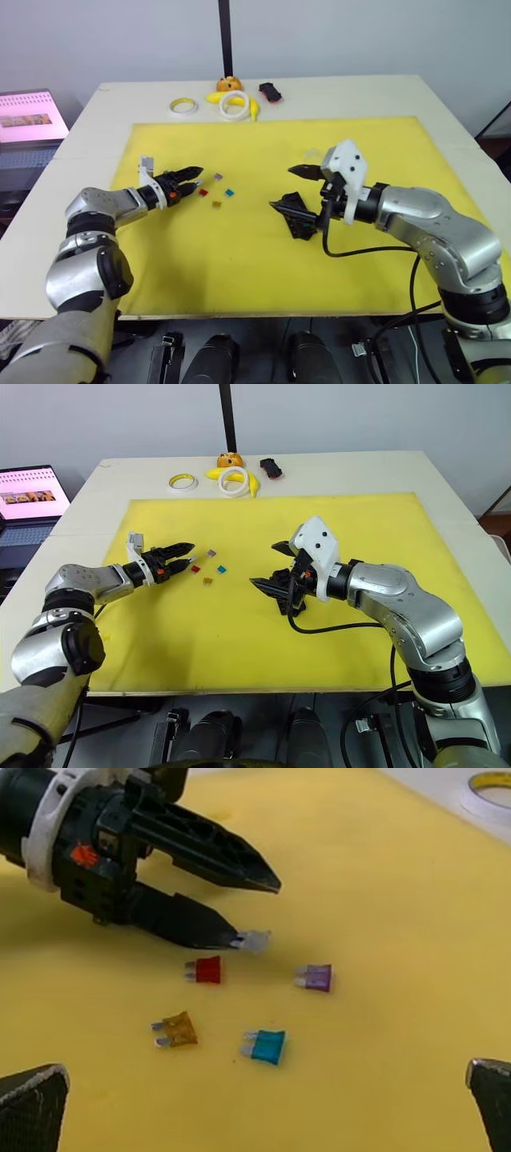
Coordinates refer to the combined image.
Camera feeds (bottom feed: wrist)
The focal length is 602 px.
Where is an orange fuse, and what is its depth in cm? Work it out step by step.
Pixel: (173, 1029)
Opposite edges: (157, 1034), (192, 1027)
Size in the image = √((192 − 157)² + (1034 − 1027)²) = 36 px
Real size ≈ 1.7 cm
Depth = focal length × real size / size in the image = 602 × 1.7 / 36 = 28.4 cm
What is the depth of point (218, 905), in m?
0.354
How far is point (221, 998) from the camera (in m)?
0.296
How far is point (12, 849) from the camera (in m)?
0.304
